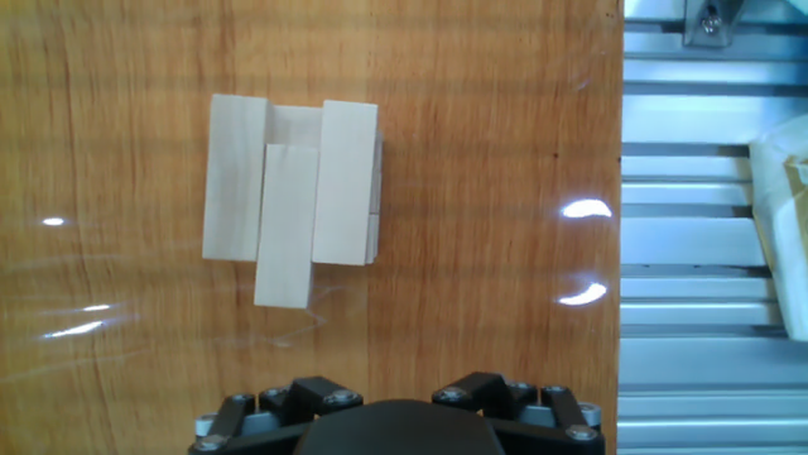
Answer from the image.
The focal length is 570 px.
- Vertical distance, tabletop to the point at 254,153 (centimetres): 10.0
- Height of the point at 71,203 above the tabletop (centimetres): 0.0
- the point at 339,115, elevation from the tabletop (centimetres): 10.1
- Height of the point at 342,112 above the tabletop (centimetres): 10.1
